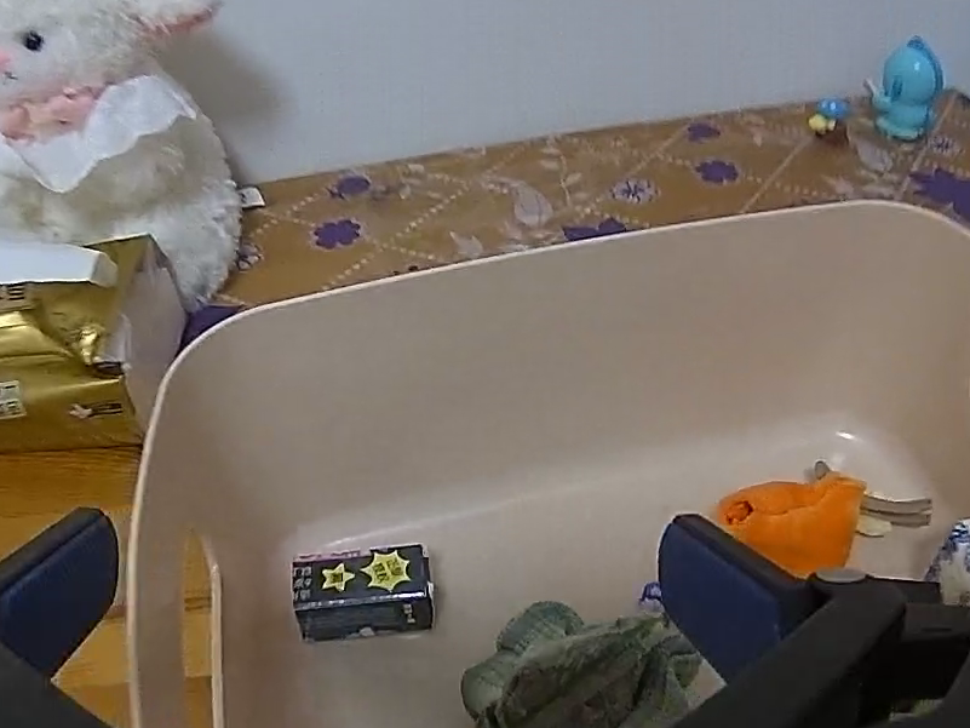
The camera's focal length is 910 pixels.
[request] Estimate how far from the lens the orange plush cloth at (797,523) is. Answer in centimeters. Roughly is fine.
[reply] 31 centimeters.
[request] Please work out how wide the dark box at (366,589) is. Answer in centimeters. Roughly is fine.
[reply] 3 centimeters.
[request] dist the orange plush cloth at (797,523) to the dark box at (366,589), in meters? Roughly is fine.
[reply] 0.16 meters.
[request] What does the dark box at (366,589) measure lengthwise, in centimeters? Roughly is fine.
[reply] 5 centimeters.
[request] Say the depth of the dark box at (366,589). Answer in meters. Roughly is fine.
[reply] 0.32 meters.
